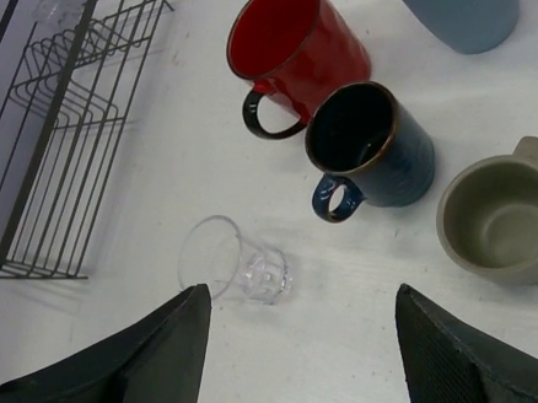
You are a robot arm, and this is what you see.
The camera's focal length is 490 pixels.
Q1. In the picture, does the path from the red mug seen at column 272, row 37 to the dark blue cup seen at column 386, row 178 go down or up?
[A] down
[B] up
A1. [A]

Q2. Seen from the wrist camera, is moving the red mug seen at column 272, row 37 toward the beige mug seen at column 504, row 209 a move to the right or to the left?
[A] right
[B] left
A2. [A]

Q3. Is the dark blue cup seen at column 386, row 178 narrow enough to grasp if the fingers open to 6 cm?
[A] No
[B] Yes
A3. [A]

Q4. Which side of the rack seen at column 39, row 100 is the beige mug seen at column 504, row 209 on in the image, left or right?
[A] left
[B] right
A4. [B]

